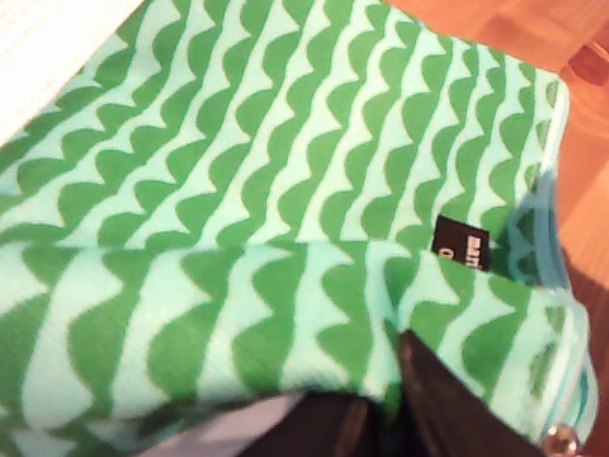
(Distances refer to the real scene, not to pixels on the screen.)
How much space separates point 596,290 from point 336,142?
0.388 feet

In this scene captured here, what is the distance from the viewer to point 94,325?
11.2 centimetres

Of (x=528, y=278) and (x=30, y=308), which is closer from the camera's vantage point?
(x=30, y=308)

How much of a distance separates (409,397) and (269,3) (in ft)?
0.57

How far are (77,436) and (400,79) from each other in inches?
6.49

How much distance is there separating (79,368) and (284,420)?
35 mm

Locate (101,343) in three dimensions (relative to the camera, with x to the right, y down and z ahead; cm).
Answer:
(-3.1, 1.8, 11.1)

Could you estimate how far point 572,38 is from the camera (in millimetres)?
363

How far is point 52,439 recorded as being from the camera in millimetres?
118

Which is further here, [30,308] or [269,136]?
[269,136]

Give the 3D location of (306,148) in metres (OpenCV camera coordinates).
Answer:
(0.001, -0.026, 0.222)

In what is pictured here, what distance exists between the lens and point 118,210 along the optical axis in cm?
19.0

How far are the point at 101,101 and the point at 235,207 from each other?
0.198 feet

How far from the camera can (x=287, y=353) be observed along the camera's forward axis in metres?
0.11

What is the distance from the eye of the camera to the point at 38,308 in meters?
0.12

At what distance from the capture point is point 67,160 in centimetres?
20.2

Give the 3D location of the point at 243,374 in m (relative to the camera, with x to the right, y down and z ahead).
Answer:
(-0.009, 0.022, 0.106)

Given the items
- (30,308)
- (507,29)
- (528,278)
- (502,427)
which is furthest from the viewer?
(507,29)

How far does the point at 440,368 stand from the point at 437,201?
124 millimetres

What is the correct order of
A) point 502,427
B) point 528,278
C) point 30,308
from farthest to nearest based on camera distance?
point 528,278 > point 30,308 > point 502,427

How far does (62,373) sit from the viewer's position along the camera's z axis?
0.11 meters

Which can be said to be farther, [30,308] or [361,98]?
[361,98]

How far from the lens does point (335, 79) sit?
9.16 inches
